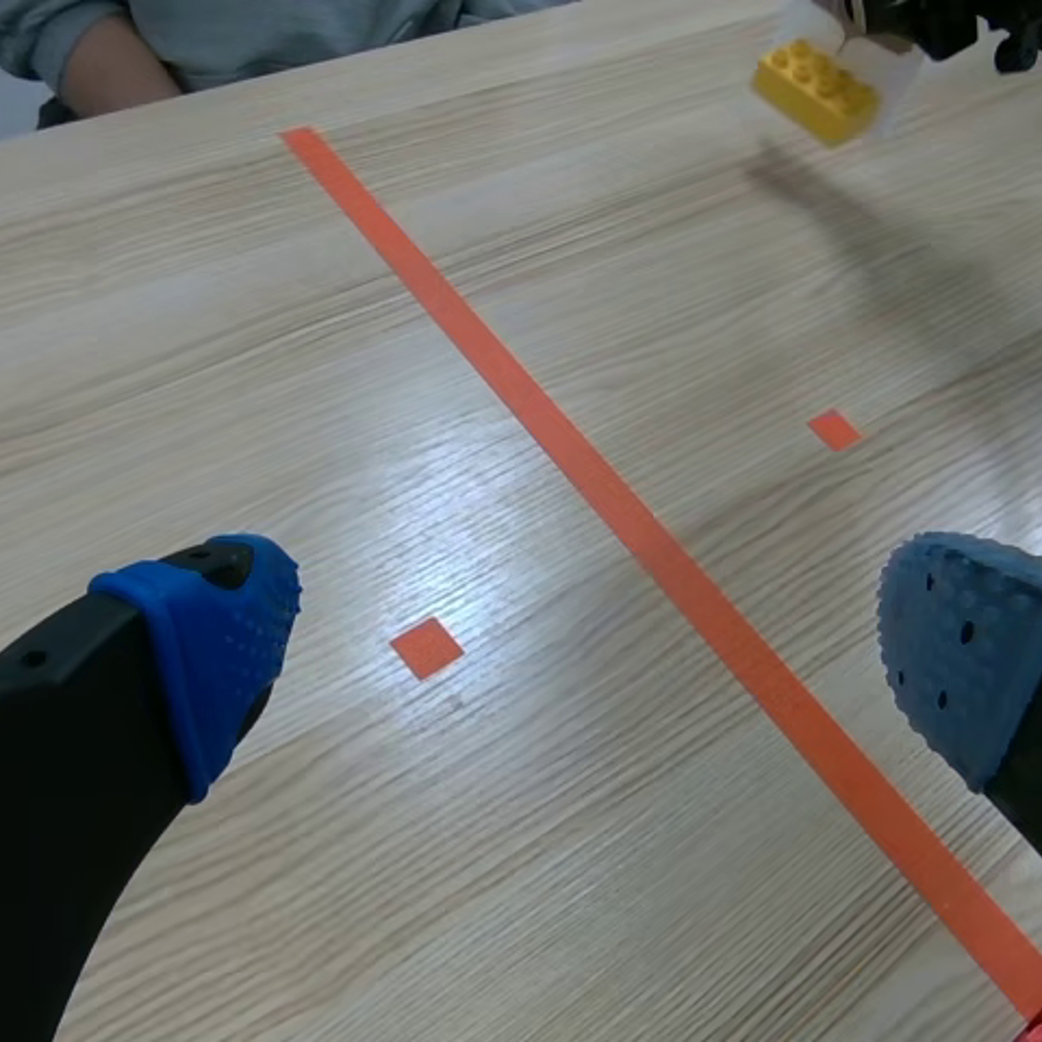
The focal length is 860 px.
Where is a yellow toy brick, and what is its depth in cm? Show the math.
Location: (802, 81)
Edges: (767, 55), (866, 130)
Size in the image = √((866 − 767)² + (130 − 55)²) = 124 px
Actual size ≈ 6.9 cm
Distance = focal length × actual size ÷ size in the image = 860 × 6.9 ÷ 124 = 47.9 cm
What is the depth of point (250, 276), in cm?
42.3
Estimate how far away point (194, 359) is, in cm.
38.9
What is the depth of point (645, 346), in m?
0.418
